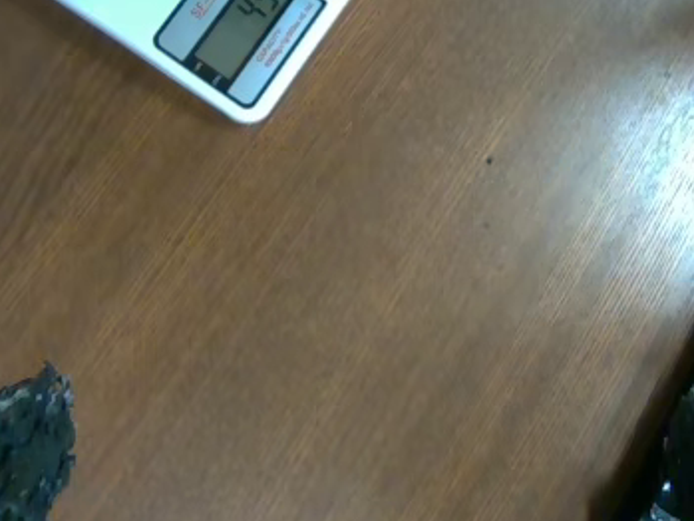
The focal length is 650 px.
In the left-right direction, the scale at [265, 2] is displaced from the claw by 5.6 centimetres left.
Along the gripper's pointing direction, the scale at [265, 2] lies ahead of the fingertips by 25.3 centimetres.
